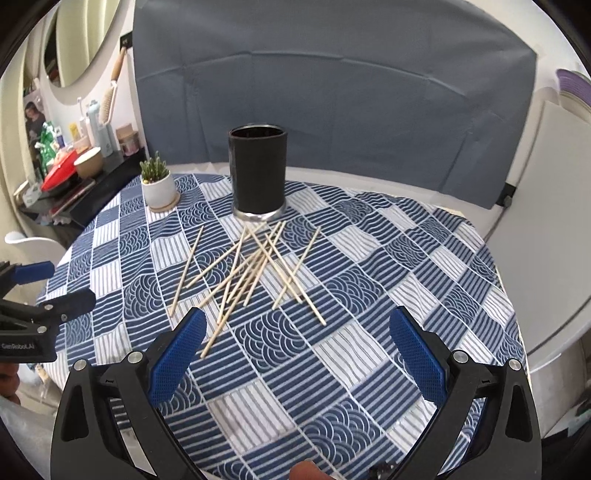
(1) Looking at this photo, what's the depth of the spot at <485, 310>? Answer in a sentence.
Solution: Looking through the camera, the spot at <485, 310> is about 298mm away.
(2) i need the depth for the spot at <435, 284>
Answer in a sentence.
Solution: Seen from the camera, the spot at <435, 284> lies at a depth of 344mm.
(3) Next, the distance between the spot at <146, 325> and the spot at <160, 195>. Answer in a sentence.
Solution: The spot at <146, 325> and the spot at <160, 195> sit about 282mm from each other.
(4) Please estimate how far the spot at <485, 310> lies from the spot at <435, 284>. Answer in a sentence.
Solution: The real-world distance between the spot at <485, 310> and the spot at <435, 284> is approximately 125mm.
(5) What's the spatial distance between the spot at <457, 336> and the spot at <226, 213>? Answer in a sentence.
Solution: The real-world distance between the spot at <457, 336> and the spot at <226, 213> is approximately 484mm.
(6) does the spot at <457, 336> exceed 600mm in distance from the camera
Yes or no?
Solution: No.
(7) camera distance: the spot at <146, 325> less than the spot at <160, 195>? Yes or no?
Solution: Yes.
